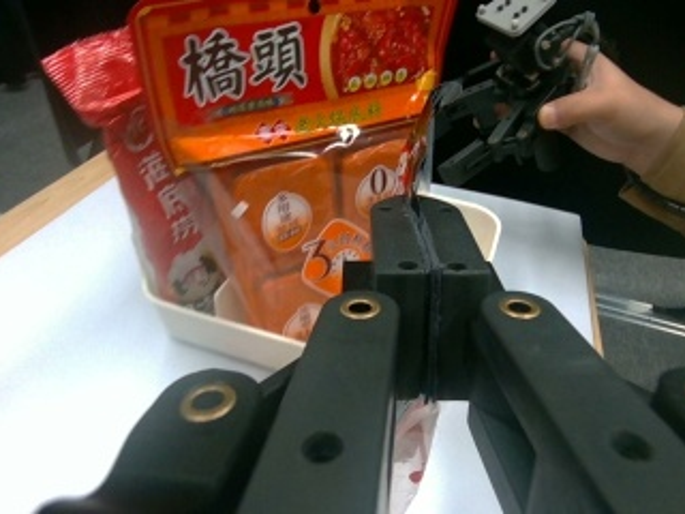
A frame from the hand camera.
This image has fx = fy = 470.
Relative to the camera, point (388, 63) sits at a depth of 285 mm.
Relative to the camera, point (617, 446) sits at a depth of 49 mm.
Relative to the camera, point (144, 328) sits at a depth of 371 mm.
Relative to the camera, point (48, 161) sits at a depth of 1816 mm.
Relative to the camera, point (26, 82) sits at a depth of 2304 mm.
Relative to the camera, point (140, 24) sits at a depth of 211 mm.
